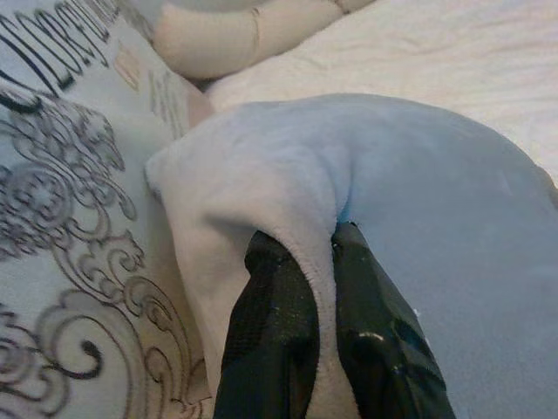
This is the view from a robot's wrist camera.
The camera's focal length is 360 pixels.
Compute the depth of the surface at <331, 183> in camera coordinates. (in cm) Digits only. 9.8
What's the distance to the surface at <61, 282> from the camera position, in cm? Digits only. 14.7
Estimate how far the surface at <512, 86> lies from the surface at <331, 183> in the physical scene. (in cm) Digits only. 52.6
